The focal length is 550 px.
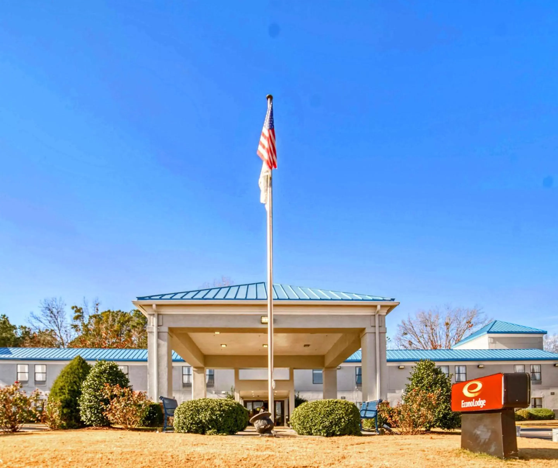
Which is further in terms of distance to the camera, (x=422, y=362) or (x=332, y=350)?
(x=332, y=350)

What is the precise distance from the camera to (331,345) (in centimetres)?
2330

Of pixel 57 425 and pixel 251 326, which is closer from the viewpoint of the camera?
pixel 57 425

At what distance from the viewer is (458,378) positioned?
33594mm

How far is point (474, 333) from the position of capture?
134 feet

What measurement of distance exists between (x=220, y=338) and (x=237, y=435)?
875cm

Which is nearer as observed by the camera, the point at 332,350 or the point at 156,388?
the point at 156,388

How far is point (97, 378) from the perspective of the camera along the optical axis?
46.7ft

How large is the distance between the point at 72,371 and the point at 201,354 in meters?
11.5

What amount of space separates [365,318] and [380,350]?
1.03 meters

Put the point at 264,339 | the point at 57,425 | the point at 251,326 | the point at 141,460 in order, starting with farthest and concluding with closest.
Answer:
the point at 264,339
the point at 251,326
the point at 57,425
the point at 141,460

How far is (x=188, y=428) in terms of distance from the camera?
12.4 metres

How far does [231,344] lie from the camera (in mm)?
23297

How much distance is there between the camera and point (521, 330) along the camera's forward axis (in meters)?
38.2

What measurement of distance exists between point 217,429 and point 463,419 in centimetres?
538

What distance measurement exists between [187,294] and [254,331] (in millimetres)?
2379

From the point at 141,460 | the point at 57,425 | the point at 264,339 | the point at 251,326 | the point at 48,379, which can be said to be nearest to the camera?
the point at 141,460

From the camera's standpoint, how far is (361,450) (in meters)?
9.91

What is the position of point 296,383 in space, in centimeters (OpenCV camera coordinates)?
(111, 970, 3572)

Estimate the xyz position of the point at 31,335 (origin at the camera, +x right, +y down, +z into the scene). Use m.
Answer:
(-22.66, 9.27, 50.25)

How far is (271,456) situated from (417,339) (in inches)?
1767

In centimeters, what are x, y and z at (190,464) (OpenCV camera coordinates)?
(-138, 358, 854)

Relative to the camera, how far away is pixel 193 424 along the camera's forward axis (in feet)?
40.6
